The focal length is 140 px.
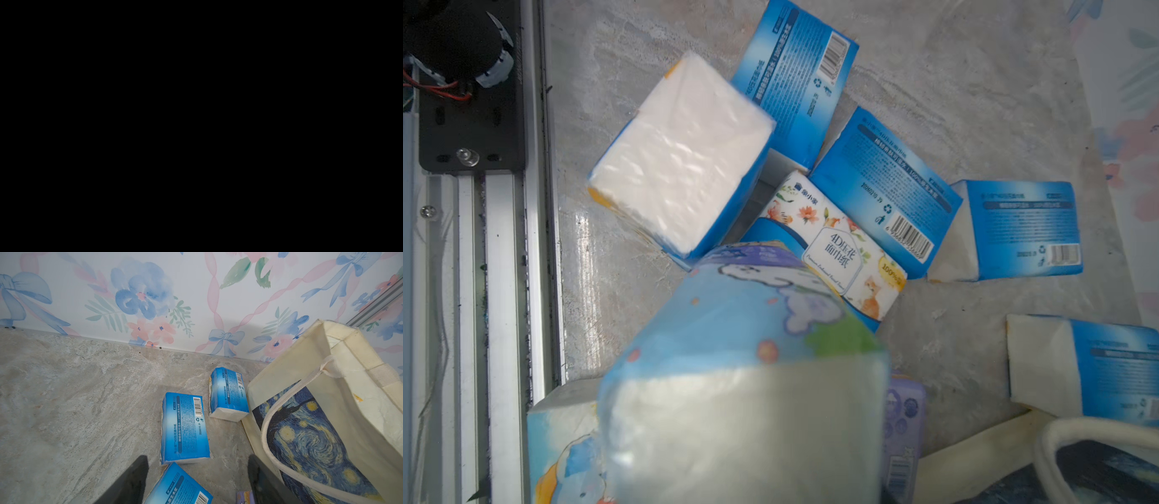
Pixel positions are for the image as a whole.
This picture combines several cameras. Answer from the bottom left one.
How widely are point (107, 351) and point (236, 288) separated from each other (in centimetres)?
40.4

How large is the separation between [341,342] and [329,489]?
0.945 feet

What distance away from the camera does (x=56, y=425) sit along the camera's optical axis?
0.902ft

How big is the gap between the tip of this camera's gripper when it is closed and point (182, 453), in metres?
0.181

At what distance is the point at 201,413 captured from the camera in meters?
0.314

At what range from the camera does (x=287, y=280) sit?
16.25 inches

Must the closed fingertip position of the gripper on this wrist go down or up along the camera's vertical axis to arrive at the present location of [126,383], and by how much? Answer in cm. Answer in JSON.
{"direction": "up", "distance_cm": 4.2}

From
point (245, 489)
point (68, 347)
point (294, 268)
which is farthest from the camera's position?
point (294, 268)

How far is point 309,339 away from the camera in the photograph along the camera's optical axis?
0.257 m

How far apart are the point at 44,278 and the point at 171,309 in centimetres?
27.9

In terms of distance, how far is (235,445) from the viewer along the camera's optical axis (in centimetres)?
37.7

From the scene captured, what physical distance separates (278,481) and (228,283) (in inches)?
17.23

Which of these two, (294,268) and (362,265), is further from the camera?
(362,265)

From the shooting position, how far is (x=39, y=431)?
261 mm

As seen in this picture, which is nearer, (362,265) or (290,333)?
(362,265)

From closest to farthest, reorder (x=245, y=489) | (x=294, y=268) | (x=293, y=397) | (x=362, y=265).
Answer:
1. (x=293, y=397)
2. (x=245, y=489)
3. (x=294, y=268)
4. (x=362, y=265)

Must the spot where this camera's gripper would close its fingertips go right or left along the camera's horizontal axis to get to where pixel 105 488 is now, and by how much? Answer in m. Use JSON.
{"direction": "left", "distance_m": 0.164}

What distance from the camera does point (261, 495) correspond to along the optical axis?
0.256ft

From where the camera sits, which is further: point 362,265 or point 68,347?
point 362,265

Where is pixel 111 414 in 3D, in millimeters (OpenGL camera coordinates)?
(-197, -71, -318)

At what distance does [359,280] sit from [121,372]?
0.782 metres

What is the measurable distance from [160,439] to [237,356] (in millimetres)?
455

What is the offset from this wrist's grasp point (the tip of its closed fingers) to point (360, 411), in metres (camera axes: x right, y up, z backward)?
(0.198, 0.016, -0.077)

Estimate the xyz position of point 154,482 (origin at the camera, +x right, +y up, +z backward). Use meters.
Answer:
(-0.088, -0.188, -0.277)

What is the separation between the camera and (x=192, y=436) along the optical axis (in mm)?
279

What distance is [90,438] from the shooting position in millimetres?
281

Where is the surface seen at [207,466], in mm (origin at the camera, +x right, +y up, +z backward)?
(21, -185, -326)
